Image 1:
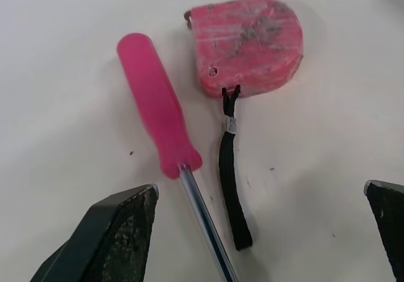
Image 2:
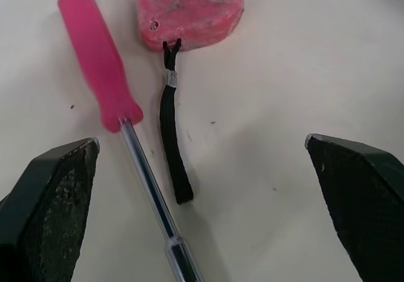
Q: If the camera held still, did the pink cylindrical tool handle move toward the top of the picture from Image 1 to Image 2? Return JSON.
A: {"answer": "yes"}
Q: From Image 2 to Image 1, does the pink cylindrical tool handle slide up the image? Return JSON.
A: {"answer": "no"}
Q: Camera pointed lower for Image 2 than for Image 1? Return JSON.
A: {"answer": "yes"}
